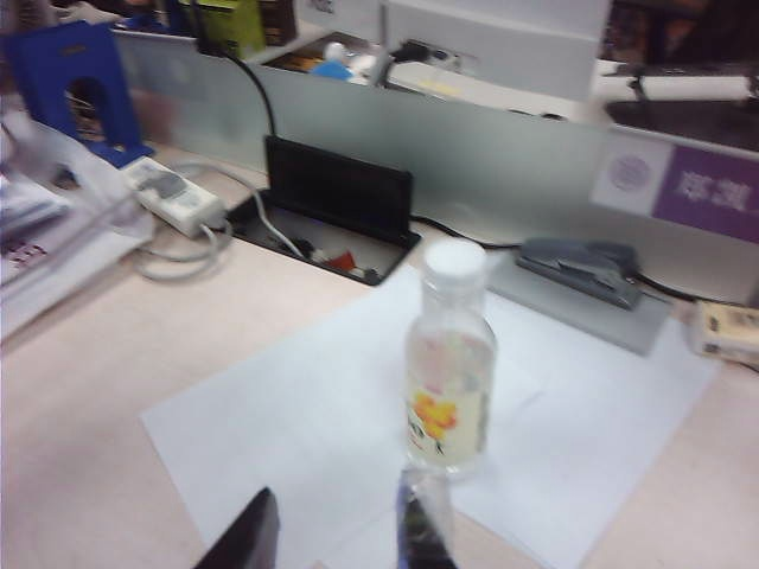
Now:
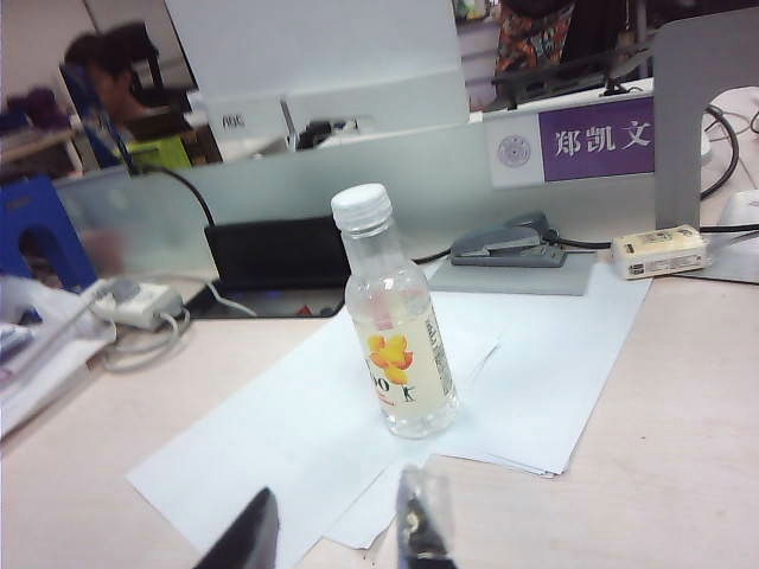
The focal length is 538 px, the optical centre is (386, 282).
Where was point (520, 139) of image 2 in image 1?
[642, 164]
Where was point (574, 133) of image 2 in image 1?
[704, 178]
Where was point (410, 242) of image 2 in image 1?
[477, 219]
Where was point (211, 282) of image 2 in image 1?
[258, 192]
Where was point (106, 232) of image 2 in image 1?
[159, 100]
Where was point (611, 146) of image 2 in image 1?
[738, 206]
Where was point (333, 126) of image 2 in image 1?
[431, 53]
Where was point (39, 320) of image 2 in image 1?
[77, 187]
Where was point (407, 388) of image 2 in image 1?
[441, 444]
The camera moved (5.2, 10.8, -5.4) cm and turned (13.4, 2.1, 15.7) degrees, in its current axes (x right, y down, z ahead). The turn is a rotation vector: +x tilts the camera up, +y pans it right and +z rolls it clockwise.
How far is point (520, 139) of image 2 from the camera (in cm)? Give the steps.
Same point in image 1: (642, 164)
Lens distortion: small
Without the rotation = (642, 164) rotated by (-13.4, -2.1, -15.7) degrees = (587, 232)
Shift in y = 232 - 139 = 93 px
Pixels from centre = 232 - 282 = -50 px
Depth = (focal length × move down - pixels from centre × move ahead) / shift = (538 × 10.8 - (-50) × (-5.4)) / 93 = (5810.4 - 270) / 93 = 5540.4 / 93 = 59.6 cm
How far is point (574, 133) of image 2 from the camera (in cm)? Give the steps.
Same point in image 1: (704, 178)
Lens distortion: small
Without the rotation = (704, 178) rotated by (-13.4, -2.1, -15.7) degrees = (647, 229)
Shift in y = 229 - 133 = 96 px
Pixels from centre = 229 - 282 = -53 px
Depth = (focal length × move down - pixels from centre × move ahead) / shift = (538 × 10.8 - (-53) × (-5.4)) / 96 = (5810.4 - 286.2) / 96 = 5524.2 / 96 = 57.5 cm
